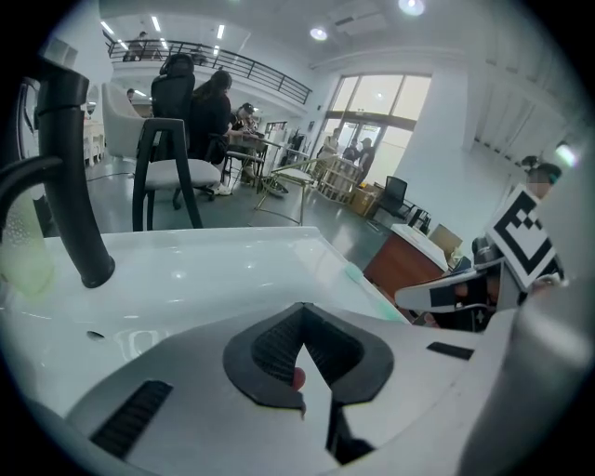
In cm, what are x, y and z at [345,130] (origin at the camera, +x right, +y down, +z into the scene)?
(143.3, -342.9, 381.3)

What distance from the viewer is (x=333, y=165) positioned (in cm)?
282.4

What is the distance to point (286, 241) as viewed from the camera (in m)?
0.24

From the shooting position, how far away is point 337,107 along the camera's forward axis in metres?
3.90

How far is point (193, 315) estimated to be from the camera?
0.10 m

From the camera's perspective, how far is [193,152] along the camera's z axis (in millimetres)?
826

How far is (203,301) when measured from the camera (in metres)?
0.11

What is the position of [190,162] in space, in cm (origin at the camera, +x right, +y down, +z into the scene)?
(-55.8, -37.4, 55.0)

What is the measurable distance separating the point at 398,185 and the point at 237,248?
263.7 cm

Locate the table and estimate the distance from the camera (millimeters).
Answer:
[215,271], 141 millimeters

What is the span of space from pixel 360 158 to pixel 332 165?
2.414 feet

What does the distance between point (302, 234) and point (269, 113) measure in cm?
624.5

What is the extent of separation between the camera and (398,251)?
2.505 feet

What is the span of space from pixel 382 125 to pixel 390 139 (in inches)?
21.37

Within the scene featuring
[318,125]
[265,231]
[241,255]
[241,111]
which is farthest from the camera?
[318,125]

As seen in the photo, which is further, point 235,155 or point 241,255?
point 235,155

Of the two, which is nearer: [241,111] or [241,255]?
[241,255]

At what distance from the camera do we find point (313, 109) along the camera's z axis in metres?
4.30
